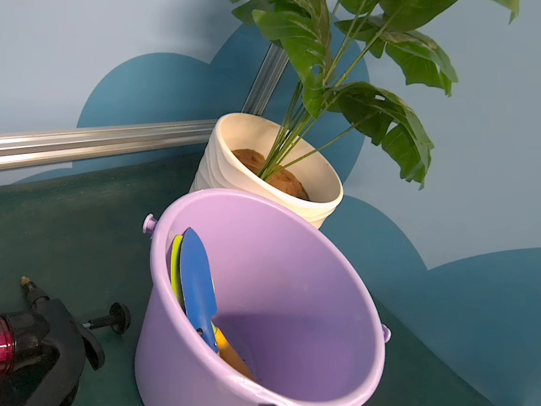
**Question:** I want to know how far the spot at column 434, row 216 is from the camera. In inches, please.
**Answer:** Estimated at 26 in.

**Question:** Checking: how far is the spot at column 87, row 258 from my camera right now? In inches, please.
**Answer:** Around 15 in.

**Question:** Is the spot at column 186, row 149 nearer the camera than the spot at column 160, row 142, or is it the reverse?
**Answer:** the spot at column 160, row 142

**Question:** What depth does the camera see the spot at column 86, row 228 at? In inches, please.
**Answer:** Depth: 16 in.

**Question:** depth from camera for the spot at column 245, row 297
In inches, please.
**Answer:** About 16 in.

